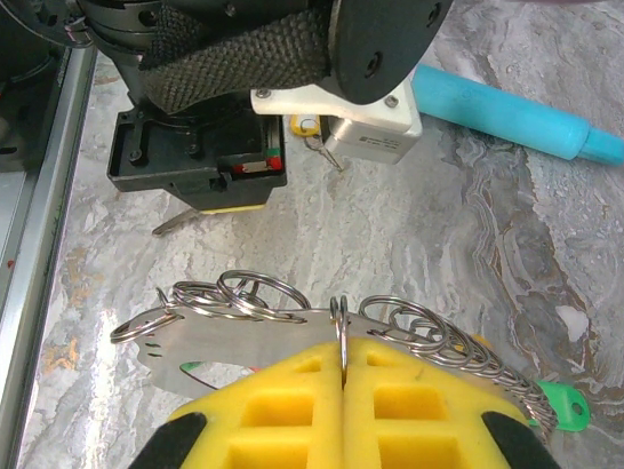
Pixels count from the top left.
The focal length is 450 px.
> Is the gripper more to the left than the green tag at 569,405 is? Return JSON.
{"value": true}
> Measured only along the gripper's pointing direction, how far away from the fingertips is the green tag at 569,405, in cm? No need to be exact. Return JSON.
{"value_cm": 9}
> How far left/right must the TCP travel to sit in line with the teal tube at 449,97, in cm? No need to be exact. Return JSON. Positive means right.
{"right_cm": 8}
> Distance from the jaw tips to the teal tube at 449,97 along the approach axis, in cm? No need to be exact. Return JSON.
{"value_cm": 25}
